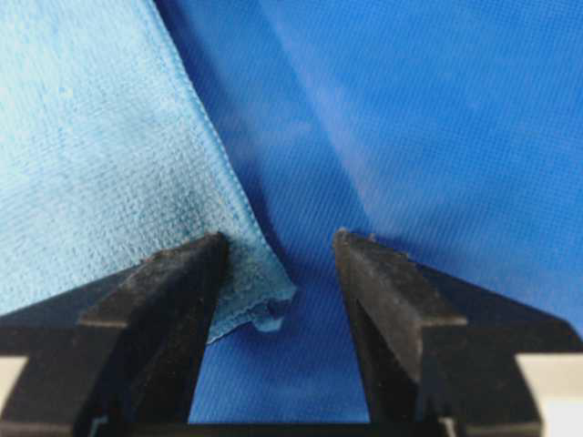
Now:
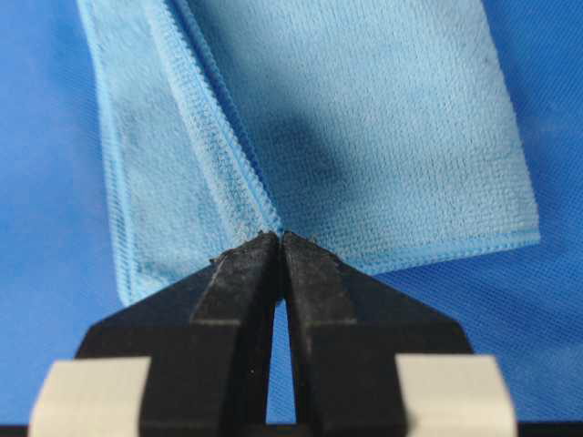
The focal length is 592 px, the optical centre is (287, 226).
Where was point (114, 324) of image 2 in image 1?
on the gripper
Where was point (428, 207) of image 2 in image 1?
out of view
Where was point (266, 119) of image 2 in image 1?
out of view
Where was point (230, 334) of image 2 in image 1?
on the gripper
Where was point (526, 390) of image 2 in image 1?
out of view
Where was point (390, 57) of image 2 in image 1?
out of view
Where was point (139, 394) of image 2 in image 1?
on the gripper
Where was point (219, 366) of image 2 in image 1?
on the gripper
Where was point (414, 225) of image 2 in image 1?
out of view
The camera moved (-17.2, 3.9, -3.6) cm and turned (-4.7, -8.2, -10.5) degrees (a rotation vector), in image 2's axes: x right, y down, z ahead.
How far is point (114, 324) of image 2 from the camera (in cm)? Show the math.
Match in image 1: it moves with the camera, so can't triangulate
Estimated depth: about 8.7 cm
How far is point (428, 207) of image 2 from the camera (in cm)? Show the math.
Match in image 1: out of view, so can't triangulate
Estimated depth: about 19.3 cm
